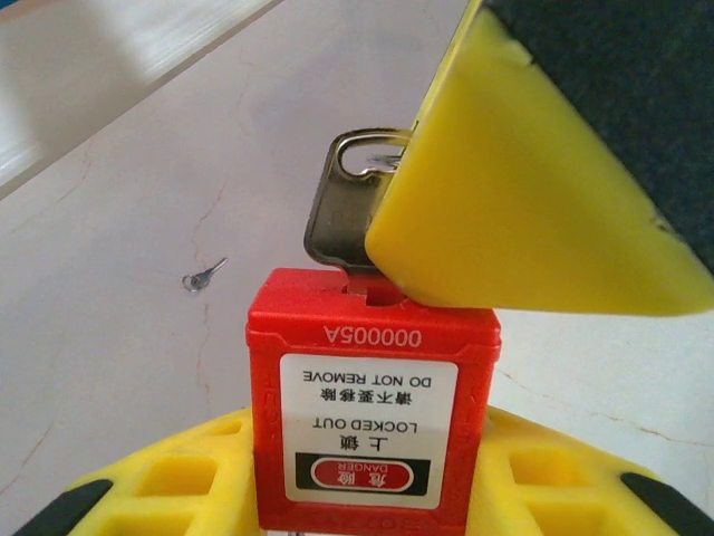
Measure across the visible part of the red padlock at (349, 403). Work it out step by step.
Physical span ≈ 3.7 cm
Endpoints: (251, 398), (486, 410)
Apparent span = √((486 − 251)² + (410 − 398)²) = 235 px
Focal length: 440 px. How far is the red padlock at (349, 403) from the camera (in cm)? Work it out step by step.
Distance = focal length × physical span ÷ apparent span = 440 × 3.7 ÷ 235 = 6.9 cm
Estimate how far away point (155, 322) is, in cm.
32.5
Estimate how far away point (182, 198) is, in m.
0.40
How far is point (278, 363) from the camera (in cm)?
6.7
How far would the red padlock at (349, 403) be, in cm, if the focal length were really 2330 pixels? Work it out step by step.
Distance = focal length × physical span ÷ apparent span = 2330 × 3.7 ÷ 235 = 36.7 cm
